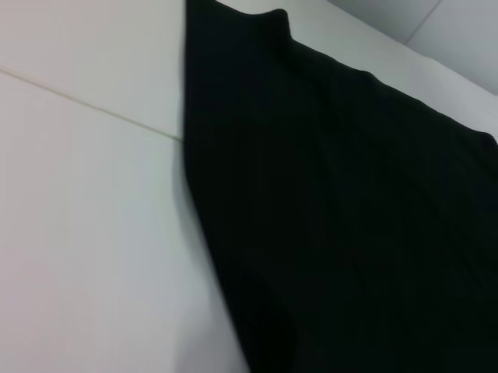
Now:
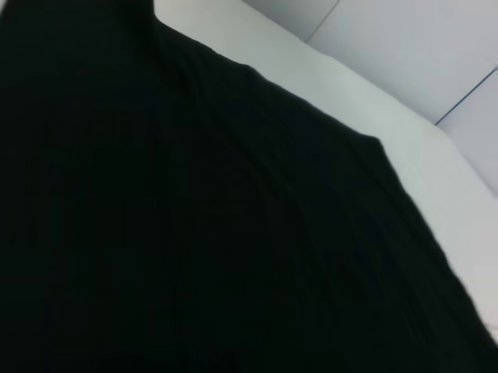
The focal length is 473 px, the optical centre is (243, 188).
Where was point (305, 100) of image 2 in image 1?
[419, 101]
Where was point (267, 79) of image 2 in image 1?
[384, 83]
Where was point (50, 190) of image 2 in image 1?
[263, 181]
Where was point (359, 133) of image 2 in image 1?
[472, 129]
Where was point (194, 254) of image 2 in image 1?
[368, 233]
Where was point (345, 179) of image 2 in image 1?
[469, 172]
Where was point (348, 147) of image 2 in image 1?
[465, 143]
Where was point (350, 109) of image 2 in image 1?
[458, 108]
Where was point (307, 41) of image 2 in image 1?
[406, 43]
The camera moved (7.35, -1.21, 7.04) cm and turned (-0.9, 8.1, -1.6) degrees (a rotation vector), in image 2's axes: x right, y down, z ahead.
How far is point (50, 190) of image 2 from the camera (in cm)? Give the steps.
Same point in image 1: (263, 181)
Lens distortion: small
Without the rotation = (263, 181) rotated by (0.9, -8.1, 1.6) degrees = (196, 173)
Disparity in x = 196 - 50 = 146 px
Pixels from centre = 196 - 243 = -47 px
Depth = (focal length * move right - pixels from centre * move ahead) / disparity = (473 * 7.35 - (-47) * 7.04) / 146 = (3476.55 - (-330.88)) / 146 = 3807.43 / 146 = 26.1 cm
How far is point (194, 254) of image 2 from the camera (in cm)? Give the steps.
Same point in image 1: (368, 233)
Lens distortion: small
Without the rotation = (368, 233) rotated by (0.9, -8.1, 1.6) degrees = (297, 227)
Disparity in x = 297 - 194 = 103 px
Pixels from centre = 297 - 243 = 54 px
Depth = (focal length * move right - pixels from centre * move ahead) / disparity = (473 * 7.35 - 54 * 7.04) / 103 = (3476.55 - 380.16) / 103 = 3096.39 / 103 = 30.1 cm
